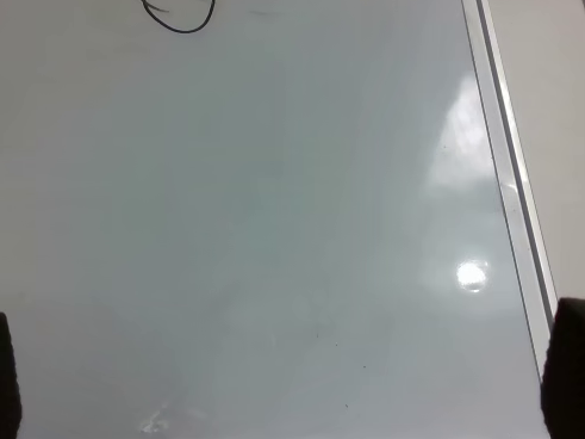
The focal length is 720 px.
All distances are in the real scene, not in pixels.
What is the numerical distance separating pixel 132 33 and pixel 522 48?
281 millimetres

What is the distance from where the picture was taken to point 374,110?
0.477 metres

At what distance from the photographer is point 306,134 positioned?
0.461 metres

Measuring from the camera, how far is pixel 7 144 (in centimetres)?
42.6

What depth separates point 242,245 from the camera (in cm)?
41.8

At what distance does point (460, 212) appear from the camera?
44.9 cm

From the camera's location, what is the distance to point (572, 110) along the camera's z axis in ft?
1.682

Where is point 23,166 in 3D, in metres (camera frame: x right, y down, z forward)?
(-0.158, -0.031, 0.421)

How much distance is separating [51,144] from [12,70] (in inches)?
2.48

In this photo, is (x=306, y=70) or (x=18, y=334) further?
(x=306, y=70)

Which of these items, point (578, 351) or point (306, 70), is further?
point (306, 70)

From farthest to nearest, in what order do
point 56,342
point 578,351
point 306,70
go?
1. point 306,70
2. point 56,342
3. point 578,351

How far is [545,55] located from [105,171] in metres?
0.328

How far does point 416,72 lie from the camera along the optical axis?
0.497 m

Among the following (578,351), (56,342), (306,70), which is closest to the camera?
(578,351)

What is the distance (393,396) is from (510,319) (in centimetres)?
8.5

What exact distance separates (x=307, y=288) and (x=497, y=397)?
11.4cm

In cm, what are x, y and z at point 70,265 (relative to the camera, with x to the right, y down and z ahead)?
(-12.1, 2.5, 39.6)

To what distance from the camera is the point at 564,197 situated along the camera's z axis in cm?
47.2

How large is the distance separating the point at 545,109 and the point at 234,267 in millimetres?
253

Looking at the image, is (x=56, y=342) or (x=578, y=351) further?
(x=56, y=342)

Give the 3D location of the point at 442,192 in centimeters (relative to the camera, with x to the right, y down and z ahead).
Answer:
(9.3, -1.7, 45.5)

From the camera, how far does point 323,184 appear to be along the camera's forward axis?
446mm
